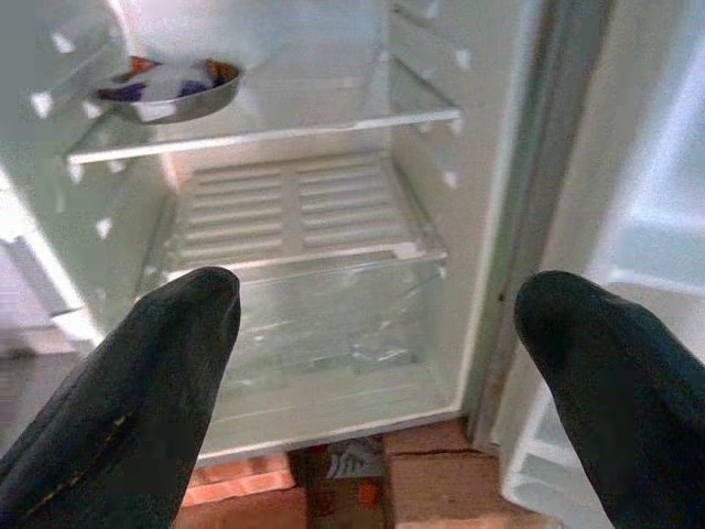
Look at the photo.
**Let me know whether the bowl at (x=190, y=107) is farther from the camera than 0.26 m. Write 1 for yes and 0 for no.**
1

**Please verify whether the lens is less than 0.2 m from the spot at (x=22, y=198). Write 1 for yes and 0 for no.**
0

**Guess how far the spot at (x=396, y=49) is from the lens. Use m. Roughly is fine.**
0.58 m

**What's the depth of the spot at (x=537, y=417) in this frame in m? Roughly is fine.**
0.40 m

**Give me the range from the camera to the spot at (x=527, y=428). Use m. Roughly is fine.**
0.41 m

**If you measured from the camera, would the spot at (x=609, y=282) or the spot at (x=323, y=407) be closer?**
the spot at (x=609, y=282)

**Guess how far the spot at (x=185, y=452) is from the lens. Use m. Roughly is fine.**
0.08 m

